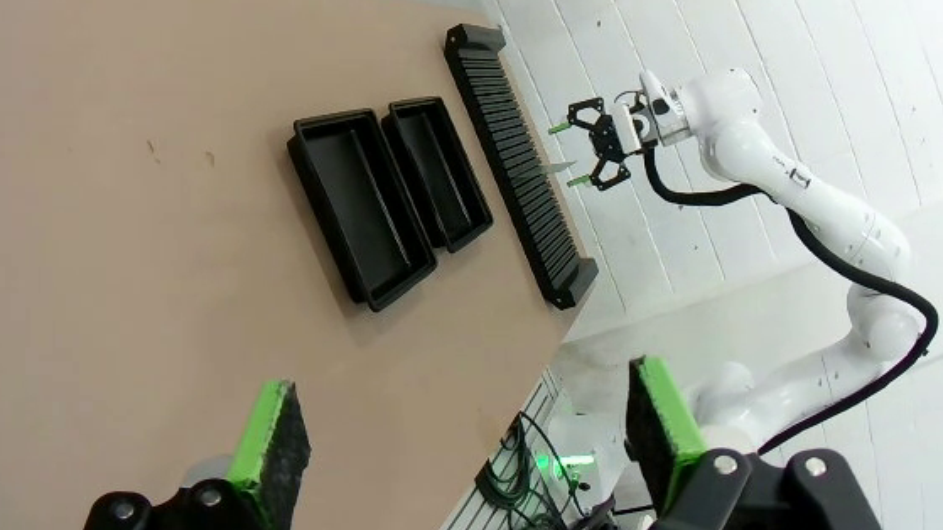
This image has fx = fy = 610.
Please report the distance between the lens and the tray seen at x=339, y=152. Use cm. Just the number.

62.1

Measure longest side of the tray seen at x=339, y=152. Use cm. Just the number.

18.9

